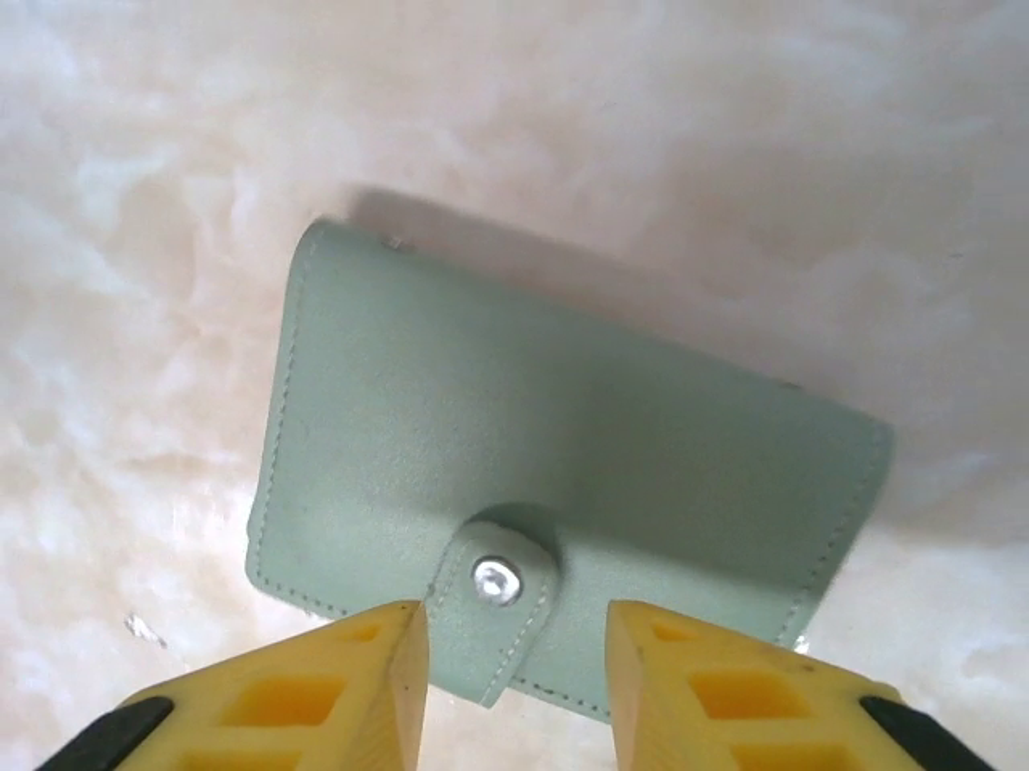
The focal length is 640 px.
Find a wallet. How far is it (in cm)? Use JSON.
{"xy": [487, 450], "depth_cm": 11.0}
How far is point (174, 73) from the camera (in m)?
0.126
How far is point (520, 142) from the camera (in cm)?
11.5
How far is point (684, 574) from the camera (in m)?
0.109
